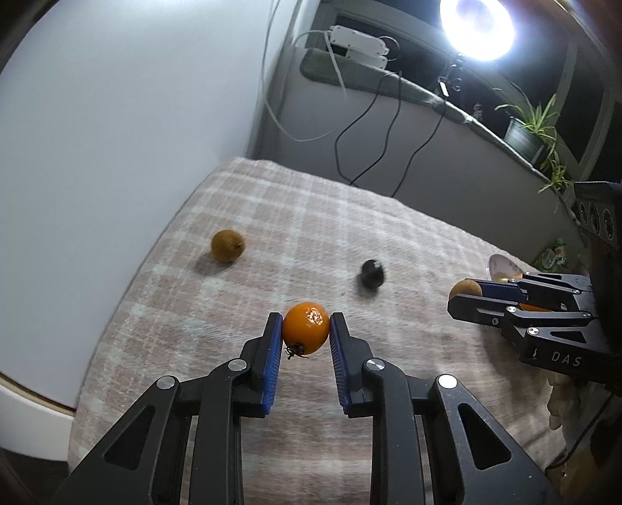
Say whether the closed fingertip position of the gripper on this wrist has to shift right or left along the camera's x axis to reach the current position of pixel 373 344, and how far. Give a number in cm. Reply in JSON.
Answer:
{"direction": "right", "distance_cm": 5.0}

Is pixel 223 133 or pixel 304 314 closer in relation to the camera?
pixel 304 314

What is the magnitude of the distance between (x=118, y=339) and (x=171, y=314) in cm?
4.5

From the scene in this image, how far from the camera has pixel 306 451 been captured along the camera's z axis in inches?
4.09

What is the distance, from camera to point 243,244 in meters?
0.18

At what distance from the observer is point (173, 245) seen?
18.4cm

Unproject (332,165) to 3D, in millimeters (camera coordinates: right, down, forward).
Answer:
(65, -228, 554)

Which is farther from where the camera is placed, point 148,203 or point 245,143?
point 245,143

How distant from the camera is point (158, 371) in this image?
0.11 meters

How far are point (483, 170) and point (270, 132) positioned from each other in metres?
0.59

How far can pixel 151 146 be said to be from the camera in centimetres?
14.4

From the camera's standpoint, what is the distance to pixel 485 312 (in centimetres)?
11.8

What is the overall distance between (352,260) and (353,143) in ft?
1.31

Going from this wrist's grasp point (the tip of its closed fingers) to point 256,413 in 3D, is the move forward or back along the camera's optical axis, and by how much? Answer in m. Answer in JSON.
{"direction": "back", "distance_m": 0.063}

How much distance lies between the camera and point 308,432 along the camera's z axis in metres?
0.11

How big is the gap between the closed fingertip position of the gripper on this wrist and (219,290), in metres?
0.07

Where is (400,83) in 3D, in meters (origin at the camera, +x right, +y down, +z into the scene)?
(0.212, -0.395, 0.402)

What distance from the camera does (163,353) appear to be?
0.401ft

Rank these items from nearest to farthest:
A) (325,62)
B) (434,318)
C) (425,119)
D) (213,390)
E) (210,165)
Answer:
(213,390)
(434,318)
(210,165)
(325,62)
(425,119)

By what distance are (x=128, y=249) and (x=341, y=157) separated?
0.50 metres

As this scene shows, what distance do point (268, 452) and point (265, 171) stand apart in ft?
0.97

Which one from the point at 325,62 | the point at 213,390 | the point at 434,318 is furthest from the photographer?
the point at 325,62

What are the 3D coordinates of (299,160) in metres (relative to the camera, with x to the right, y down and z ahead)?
(-0.018, -0.243, 0.562)

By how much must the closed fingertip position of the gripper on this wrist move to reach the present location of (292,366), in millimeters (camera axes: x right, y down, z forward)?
(-9, 34, 10)

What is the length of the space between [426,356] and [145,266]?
0.24 m

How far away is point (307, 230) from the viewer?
0.775ft

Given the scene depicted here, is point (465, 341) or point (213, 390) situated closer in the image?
point (213, 390)
